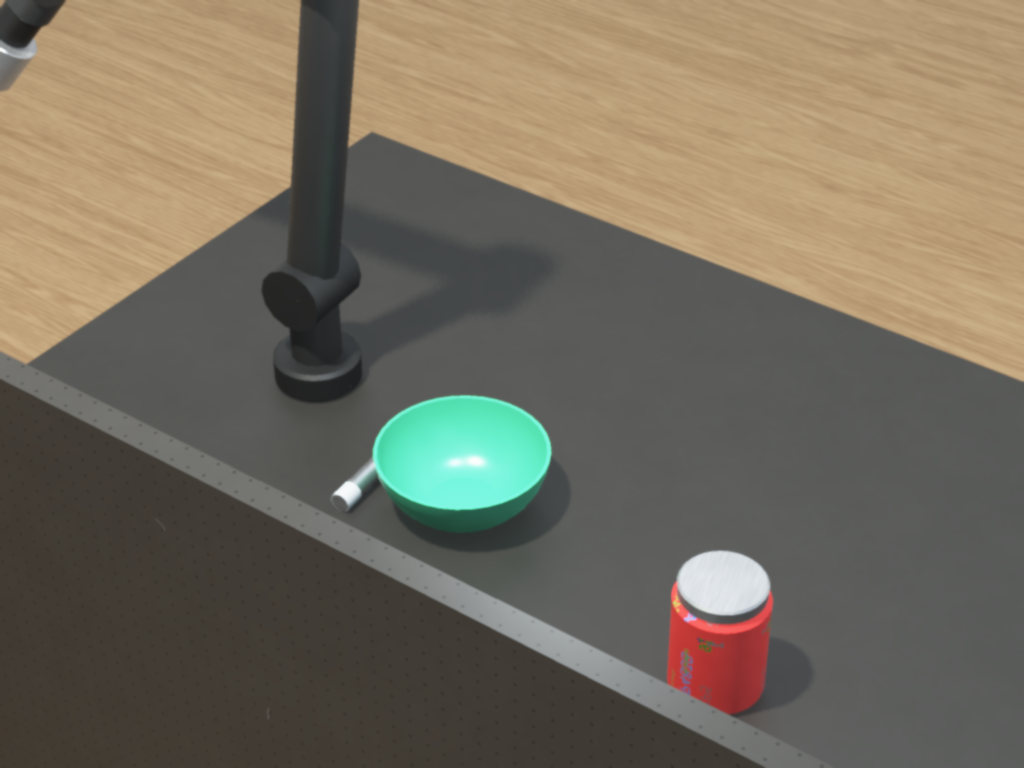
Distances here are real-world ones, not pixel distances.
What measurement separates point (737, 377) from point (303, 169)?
520mm

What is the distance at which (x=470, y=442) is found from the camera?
208.0 centimetres

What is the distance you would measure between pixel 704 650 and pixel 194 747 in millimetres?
527

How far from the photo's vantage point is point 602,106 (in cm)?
409.8

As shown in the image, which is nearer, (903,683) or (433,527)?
(903,683)

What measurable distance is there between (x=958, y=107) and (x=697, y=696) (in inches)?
99.58

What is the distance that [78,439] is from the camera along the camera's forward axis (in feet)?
4.211

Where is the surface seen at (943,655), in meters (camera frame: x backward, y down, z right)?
(-1.875, 0.245, 0.389)

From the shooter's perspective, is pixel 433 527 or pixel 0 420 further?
pixel 433 527

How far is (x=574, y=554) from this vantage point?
1.984 metres

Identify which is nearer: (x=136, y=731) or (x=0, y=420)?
(x=0, y=420)

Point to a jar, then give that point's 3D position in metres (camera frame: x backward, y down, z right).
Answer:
(720, 630), at (-1.751, 0.207, 0.175)

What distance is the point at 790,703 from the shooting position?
72.03 inches

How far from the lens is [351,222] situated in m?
2.438

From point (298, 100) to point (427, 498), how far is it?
406 millimetres

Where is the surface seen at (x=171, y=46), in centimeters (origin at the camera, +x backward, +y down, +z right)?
(-429.9, -69.7, -70.3)

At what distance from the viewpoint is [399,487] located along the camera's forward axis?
6.663ft

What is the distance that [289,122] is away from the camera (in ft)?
13.304
